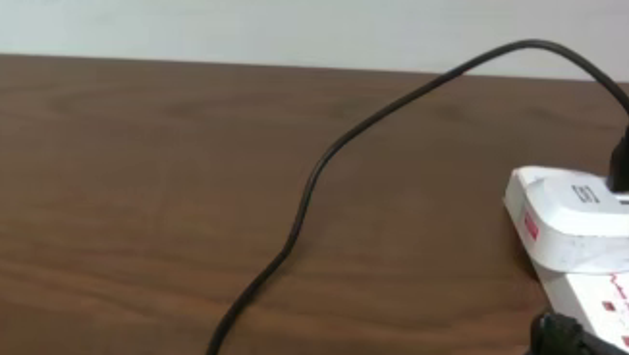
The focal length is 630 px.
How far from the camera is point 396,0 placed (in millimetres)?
580

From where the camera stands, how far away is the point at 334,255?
38.2cm

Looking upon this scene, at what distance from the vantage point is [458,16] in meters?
0.588

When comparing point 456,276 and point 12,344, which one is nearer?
point 12,344

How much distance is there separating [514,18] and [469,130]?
13.3cm

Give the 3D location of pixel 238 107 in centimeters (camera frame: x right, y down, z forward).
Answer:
(-6.6, -6.0, 53.4)

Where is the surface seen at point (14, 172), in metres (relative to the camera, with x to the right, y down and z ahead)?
(-0.218, -0.003, 0.427)

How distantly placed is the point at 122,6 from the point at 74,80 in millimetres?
86

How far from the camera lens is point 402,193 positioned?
443mm

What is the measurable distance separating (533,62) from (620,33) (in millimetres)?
70

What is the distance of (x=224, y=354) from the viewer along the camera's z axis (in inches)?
12.23

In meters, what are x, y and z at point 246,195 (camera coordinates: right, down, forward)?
(-0.048, 0.012, 0.426)

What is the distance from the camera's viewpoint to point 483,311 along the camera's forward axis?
1.165 ft

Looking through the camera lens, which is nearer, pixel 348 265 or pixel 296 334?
pixel 296 334

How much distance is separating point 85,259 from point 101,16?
0.317m

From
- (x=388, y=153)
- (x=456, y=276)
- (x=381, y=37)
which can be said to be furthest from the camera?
(x=381, y=37)

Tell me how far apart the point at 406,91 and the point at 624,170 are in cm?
24.1

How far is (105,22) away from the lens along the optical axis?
23.18 inches

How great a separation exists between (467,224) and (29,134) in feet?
1.094

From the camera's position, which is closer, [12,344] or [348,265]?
[12,344]

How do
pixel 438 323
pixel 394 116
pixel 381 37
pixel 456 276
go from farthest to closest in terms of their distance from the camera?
1. pixel 381 37
2. pixel 394 116
3. pixel 456 276
4. pixel 438 323

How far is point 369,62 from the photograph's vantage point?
2.006 ft

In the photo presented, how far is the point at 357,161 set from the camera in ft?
1.552
